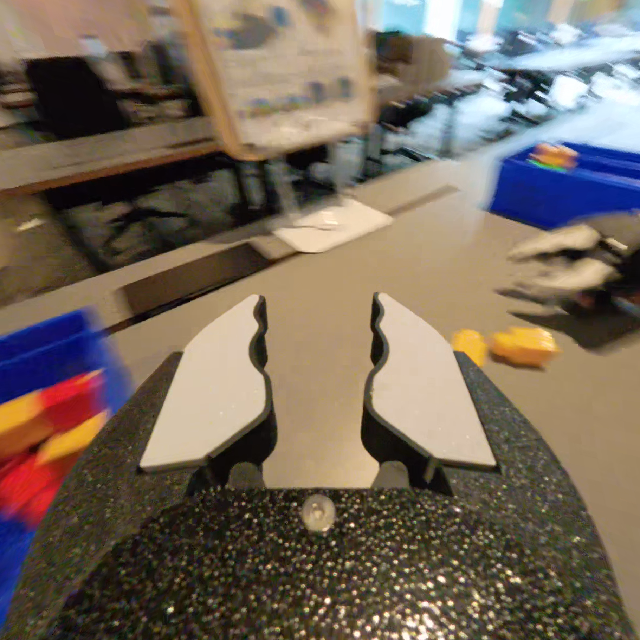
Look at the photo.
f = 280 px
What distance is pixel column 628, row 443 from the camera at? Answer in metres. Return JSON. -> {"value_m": 0.276}
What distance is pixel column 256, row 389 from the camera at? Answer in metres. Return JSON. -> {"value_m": 0.079}
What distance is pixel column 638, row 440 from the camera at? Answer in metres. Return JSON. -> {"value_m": 0.277}
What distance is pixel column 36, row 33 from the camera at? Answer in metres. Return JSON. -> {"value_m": 4.723}
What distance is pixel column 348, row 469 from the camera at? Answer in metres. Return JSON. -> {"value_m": 0.269}
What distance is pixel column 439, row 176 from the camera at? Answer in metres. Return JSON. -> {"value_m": 0.791}
